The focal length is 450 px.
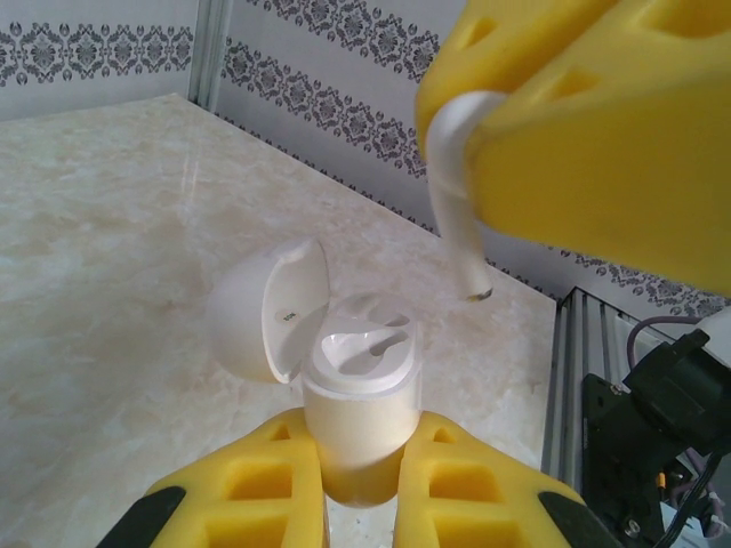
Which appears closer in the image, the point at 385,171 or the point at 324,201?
the point at 324,201

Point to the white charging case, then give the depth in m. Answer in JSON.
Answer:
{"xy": [356, 393], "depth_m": 0.072}

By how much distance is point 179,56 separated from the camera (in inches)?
29.32

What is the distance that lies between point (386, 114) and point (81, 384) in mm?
570

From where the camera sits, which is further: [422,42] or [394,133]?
[394,133]

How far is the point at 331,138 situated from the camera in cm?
76.7

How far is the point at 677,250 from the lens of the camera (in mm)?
55

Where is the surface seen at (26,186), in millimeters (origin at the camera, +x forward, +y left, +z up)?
(459, 342, 94)

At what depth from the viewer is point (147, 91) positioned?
72.1 centimetres

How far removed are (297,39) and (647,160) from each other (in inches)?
30.49

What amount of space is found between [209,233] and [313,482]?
0.471 m

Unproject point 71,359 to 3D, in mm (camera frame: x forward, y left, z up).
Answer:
(331, 213, -60)

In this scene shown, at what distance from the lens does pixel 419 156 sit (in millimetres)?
720

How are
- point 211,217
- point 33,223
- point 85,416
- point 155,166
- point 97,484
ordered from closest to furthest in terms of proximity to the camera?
point 97,484, point 85,416, point 33,223, point 211,217, point 155,166

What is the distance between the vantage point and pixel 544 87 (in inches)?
2.13

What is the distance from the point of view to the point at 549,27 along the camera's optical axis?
63mm

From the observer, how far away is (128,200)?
0.497 metres

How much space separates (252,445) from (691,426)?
0.407 meters
